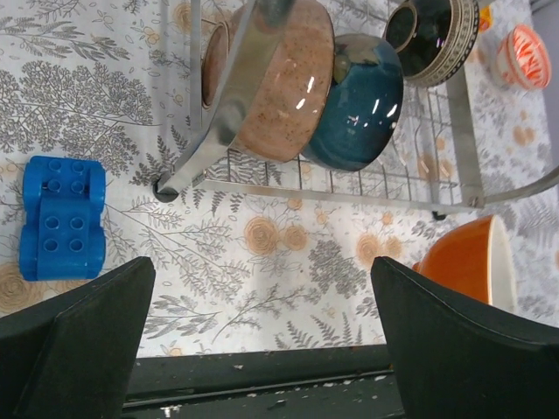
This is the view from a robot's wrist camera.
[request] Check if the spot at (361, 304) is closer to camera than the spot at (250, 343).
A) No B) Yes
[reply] A
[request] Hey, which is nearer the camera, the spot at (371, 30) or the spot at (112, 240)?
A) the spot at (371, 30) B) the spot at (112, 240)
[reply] B
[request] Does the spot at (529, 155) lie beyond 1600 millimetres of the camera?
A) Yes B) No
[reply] B
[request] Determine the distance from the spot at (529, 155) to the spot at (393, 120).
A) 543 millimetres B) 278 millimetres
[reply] A
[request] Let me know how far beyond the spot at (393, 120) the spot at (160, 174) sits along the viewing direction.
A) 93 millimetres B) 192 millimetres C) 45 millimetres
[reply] C
